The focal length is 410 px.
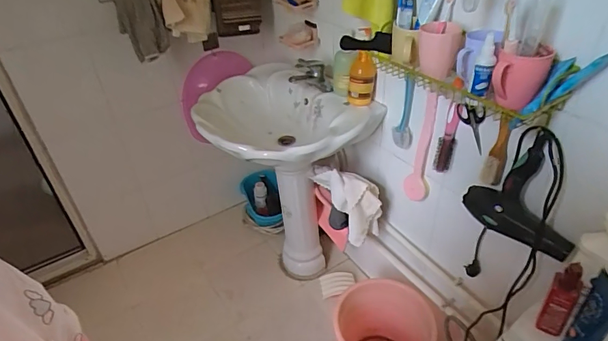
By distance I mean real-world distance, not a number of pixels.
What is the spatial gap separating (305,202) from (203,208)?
0.673m

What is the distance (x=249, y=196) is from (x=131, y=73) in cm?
77.6

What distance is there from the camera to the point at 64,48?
1.306 m

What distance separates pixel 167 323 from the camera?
1.607m

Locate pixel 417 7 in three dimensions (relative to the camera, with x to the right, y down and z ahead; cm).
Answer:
(26.3, -38.0, 95.6)

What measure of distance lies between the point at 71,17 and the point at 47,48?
0.510ft

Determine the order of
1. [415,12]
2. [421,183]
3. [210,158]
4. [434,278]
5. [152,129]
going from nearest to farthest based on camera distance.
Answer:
[415,12] < [421,183] < [434,278] < [152,129] < [210,158]

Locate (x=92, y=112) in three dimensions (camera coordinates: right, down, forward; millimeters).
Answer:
(-754, -208, 1468)

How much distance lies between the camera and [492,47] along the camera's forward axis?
75.0cm

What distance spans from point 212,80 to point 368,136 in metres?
0.667

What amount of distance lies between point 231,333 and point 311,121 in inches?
33.59

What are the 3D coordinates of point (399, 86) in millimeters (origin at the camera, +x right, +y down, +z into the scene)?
(276, -245, 1193)

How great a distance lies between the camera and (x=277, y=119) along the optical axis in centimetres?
134.5

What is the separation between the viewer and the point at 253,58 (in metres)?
1.508

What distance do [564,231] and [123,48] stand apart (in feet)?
4.317

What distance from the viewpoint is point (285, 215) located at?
1.502m

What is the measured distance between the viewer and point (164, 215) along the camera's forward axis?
72.18 inches

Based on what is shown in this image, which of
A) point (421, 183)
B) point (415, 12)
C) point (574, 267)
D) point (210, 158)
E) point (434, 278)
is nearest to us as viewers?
point (574, 267)

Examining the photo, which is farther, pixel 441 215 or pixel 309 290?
pixel 309 290

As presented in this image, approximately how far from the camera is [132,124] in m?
1.517

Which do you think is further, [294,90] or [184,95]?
[184,95]

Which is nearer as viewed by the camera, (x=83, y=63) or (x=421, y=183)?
(x=421, y=183)

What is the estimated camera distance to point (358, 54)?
3.608 feet
